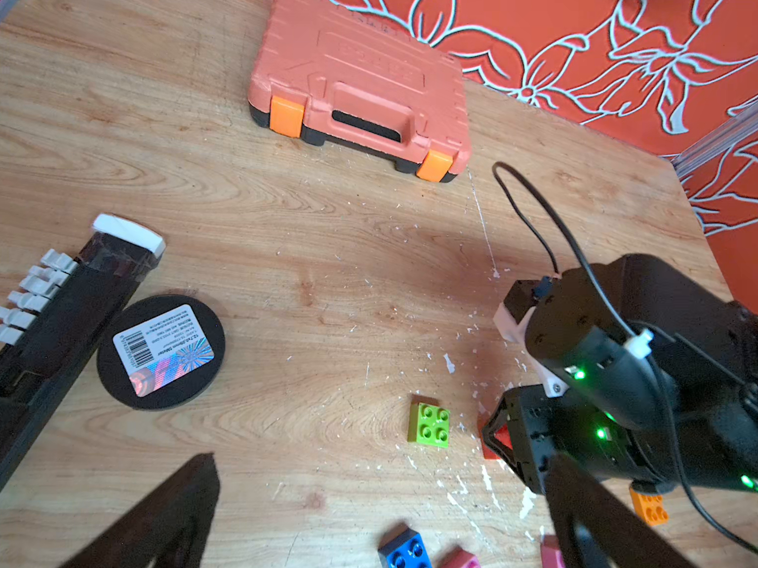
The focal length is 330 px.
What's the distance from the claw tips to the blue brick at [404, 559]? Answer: The fingertips are 8 inches from the blue brick at [404, 559].
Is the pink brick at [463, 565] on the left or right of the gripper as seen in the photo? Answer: For the pink brick at [463, 565], it's right.
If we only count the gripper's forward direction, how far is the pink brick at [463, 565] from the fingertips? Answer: Approx. 3 inches.
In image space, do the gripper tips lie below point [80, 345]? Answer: Yes.
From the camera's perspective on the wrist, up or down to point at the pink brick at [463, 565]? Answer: I'd say down.
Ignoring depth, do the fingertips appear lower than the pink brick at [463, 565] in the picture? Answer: No.
